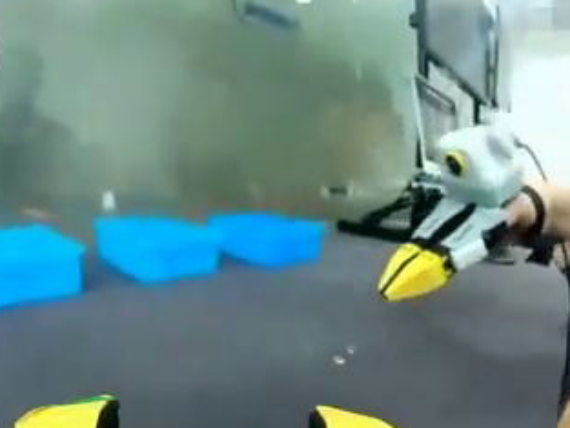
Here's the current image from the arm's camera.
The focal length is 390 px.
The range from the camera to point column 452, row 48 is 85.7 cm.
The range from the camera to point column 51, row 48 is 53.4 cm.
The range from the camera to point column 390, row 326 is 36.0 cm.
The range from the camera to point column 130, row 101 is 66.2 cm.
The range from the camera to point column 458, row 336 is 34.3 cm.
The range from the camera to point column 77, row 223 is 62.2 cm.
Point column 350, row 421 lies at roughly 9.2 cm from the camera.
